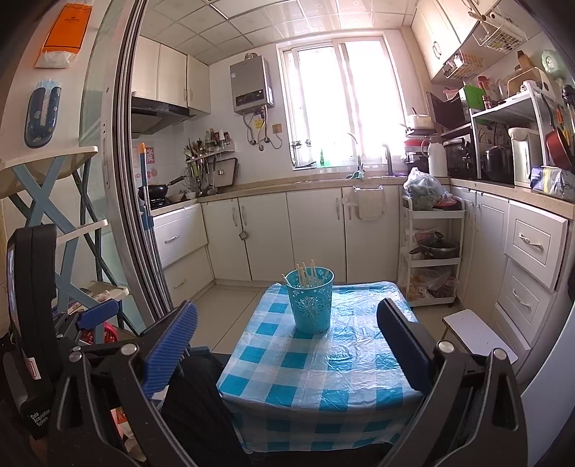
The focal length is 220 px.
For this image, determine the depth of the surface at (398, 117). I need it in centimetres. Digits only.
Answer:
156.1
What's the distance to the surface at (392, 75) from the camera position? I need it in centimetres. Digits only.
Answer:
144.4
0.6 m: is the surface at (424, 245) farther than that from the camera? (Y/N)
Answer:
Y
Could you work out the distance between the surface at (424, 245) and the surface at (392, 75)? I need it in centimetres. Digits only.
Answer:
158.8
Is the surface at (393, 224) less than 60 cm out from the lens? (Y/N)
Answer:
N
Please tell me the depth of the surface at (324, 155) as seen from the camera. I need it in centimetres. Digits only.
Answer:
186.0
